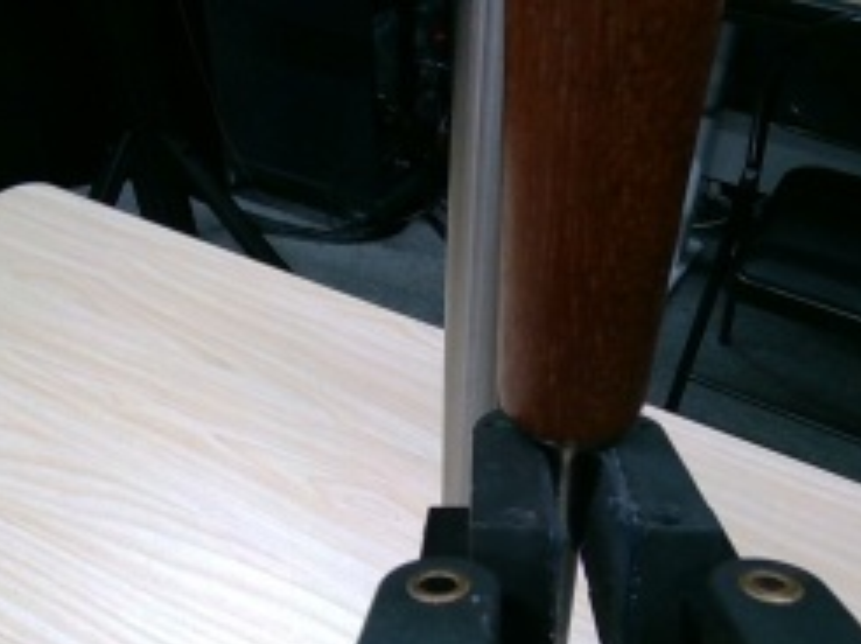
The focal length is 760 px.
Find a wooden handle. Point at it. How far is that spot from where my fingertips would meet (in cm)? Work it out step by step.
Where the fingertips would meet: at (555, 463), depth ≈ 11.2 cm
Wooden handle: at (607, 61), depth ≈ 6.7 cm
Forward = object depth - fingertip depth = 6.7 - 11.2 = -4.5 cm
Right of the fingertips ≈ 0.1 cm
Down from the fingertips ≈ -3.8 cm
Straight-line distance = sqrt(forward^2 + right^2 + down^2) = sqrt((-4.5)^2 + 0.1^2 + (-3.8)^2) = 5.9 cm
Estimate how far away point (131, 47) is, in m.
1.395
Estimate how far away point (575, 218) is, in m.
0.075
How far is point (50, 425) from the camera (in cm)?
47.7
